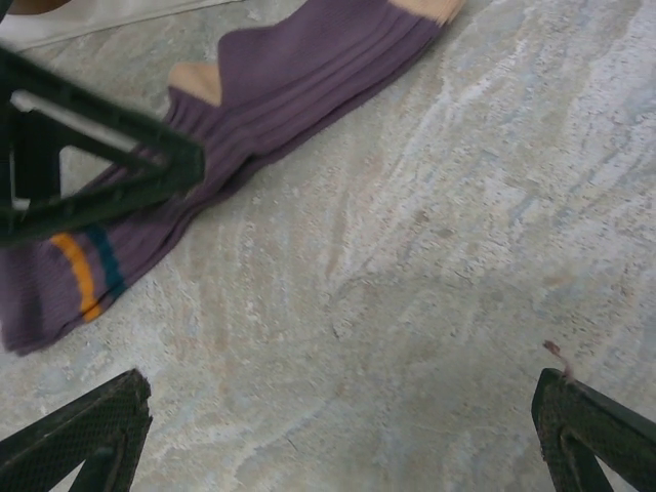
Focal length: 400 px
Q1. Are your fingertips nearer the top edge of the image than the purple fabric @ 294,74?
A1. no

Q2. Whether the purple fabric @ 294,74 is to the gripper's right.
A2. no

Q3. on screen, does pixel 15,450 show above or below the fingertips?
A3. below

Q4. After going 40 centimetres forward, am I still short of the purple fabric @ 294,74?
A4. no

